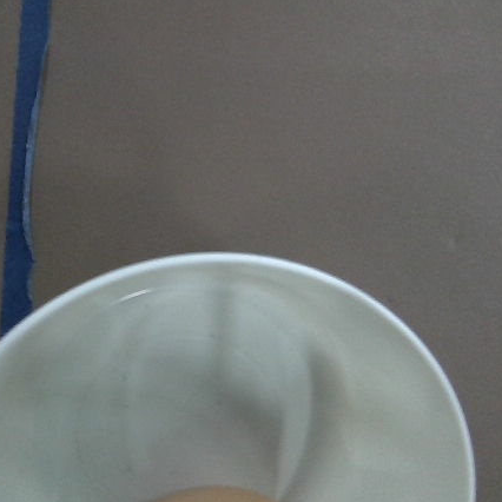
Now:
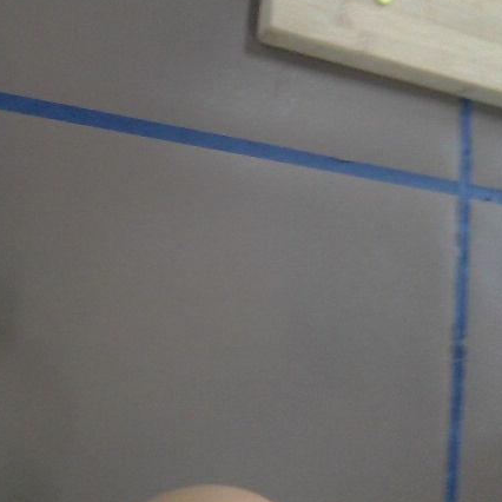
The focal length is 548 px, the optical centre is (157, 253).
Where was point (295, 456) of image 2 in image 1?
out of view
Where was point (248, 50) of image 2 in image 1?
out of view
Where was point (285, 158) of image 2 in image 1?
out of view
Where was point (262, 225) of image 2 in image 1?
out of view
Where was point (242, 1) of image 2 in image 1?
out of view
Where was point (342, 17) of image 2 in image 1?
out of view
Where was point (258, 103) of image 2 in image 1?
out of view
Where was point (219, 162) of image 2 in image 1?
out of view
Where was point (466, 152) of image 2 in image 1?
out of view
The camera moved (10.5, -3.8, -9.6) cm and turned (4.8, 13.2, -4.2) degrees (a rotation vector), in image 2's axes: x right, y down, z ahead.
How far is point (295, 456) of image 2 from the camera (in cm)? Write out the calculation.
In image 1: out of view, so can't triangulate
Depth by eye ≈ 32.1 cm
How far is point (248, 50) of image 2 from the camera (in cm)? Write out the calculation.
In image 1: out of view, so can't triangulate
Depth by eye ≈ 35.0 cm
